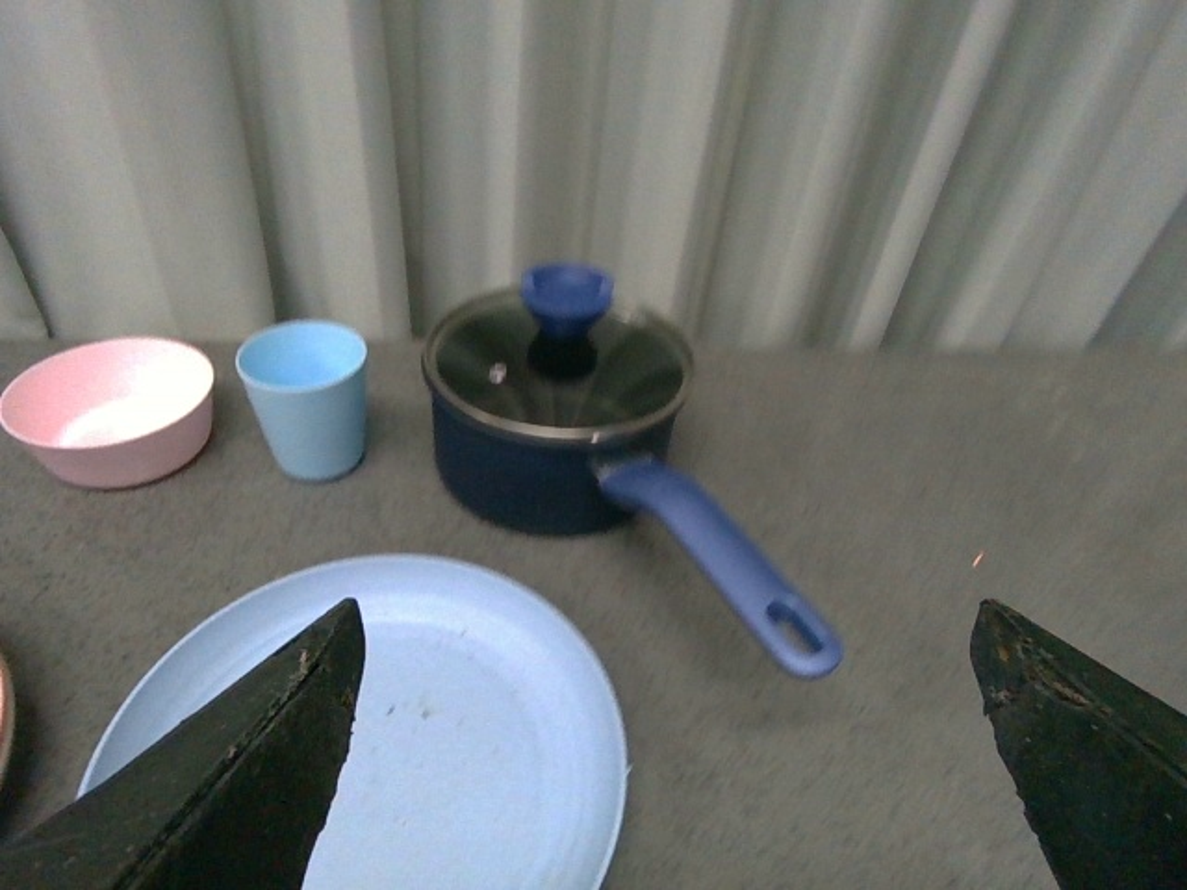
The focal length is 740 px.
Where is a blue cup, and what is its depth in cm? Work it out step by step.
Position in the image: (303, 369)
Opposite edges: (301, 321), (301, 479)
Apparent span = 479 - 321 = 158 px
Real span ≈ 10.5 cm
Depth = focal length × real span / apparent span = 740 × 10.5 / 158 = 49.2 cm
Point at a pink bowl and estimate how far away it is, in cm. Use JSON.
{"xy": [114, 412], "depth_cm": 51.3}
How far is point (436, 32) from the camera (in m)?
0.532
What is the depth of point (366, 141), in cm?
53.7
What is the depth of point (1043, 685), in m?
0.085
